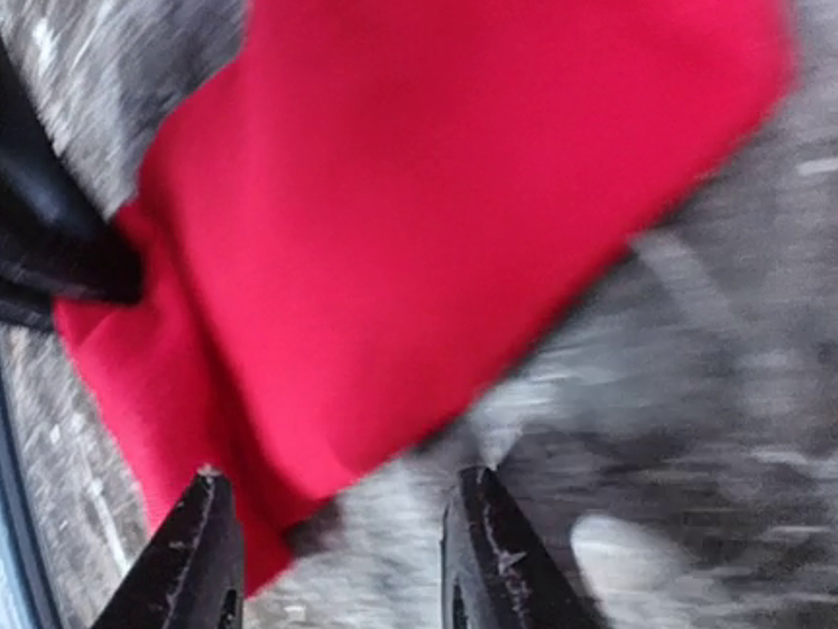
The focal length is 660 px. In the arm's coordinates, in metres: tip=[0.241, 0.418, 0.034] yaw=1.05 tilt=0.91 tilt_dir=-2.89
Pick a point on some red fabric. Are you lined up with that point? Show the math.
Red fabric: pixel (517, 35)
Where the gripper would land if lowered vertically: (446, 468)
Offset right in the picture ≈ 0.018 m
Offset up in the picture ≈ 0.059 m
Picture right, in the arm's axes = (cos(yaw), sin(yaw)) = (cos(1.05), sin(1.05)) = (0.498, 0.867)
Picture up, in the arm's axes = (-sin(yaw), cos(yaw)) = (-0.867, 0.498)
Move = offset right · picture right + offset up · picture up = 0.018 · (0.498, 0.867) + 0.059 · (-0.867, 0.498) = (-0.042, 0.045) m
New position = tip + move = (0.241, 0.418) + (-0.042, 0.045) = (0.199, 0.463) m
Length of the move = √((-0.042)² + 0.045²) = 0.062 m
Lined up (within 0.02 m)? 0.062 ≥ 0.02, so no
